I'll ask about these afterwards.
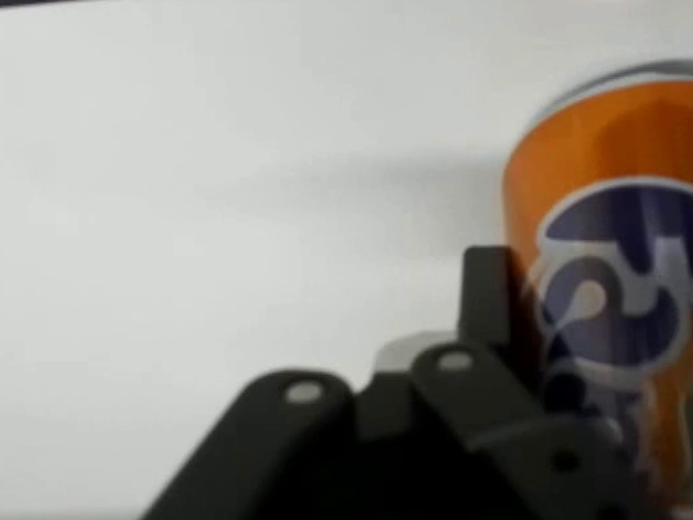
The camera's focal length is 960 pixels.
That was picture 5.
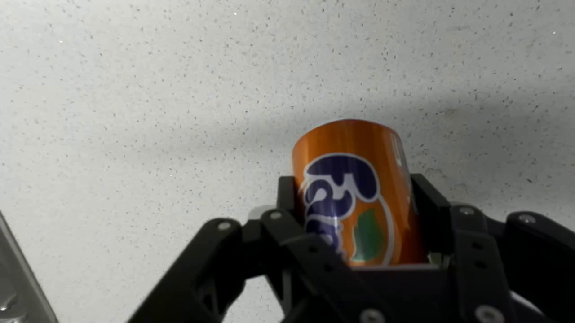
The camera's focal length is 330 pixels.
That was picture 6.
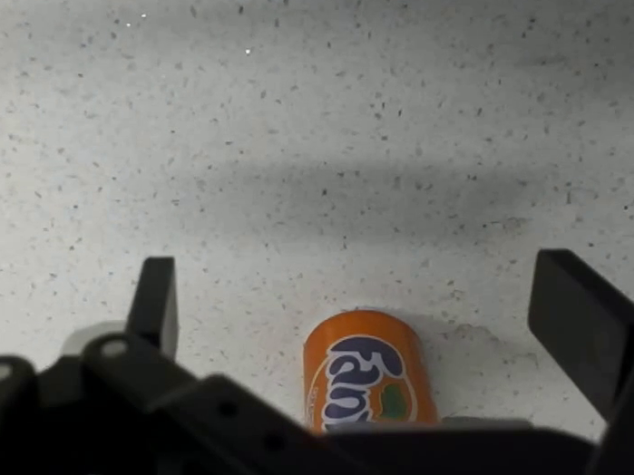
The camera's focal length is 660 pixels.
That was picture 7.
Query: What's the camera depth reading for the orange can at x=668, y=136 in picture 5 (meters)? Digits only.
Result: 0.142
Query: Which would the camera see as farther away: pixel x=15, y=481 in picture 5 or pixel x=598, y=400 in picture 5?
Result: pixel x=15, y=481 in picture 5
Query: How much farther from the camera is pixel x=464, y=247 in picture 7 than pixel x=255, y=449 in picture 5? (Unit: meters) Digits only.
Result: 0.192
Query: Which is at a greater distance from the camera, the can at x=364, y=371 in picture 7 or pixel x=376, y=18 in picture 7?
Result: can at x=364, y=371 in picture 7
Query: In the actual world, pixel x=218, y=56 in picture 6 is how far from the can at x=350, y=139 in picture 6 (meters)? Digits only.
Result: 0.204
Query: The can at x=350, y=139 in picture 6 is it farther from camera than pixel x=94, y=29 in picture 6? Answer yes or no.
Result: no
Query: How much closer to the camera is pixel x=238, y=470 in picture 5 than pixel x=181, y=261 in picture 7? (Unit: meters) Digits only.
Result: 0.197
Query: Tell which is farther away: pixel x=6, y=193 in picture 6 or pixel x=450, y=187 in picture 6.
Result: pixel x=6, y=193 in picture 6
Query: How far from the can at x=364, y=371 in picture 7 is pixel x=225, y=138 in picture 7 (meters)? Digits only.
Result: 0.114
